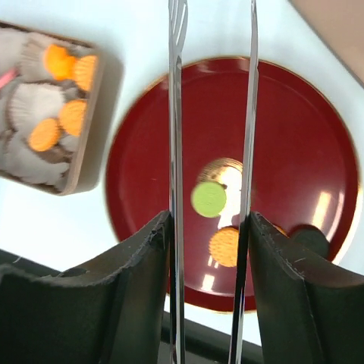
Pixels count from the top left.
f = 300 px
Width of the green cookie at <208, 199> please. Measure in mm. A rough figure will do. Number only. 44
